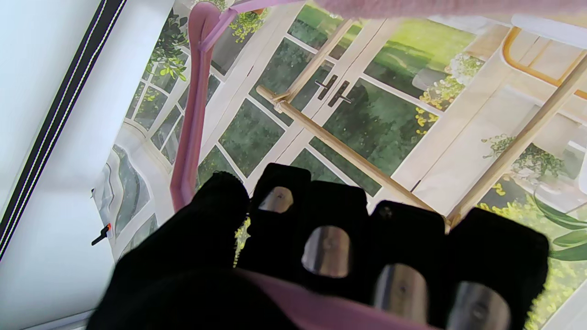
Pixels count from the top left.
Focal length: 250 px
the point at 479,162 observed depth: 44.1 cm.
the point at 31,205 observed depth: 104.3 cm.
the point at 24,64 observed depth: 82.5 cm.
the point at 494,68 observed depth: 46.7 cm.
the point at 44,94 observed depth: 90.7 cm.
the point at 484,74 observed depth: 47.3 cm.
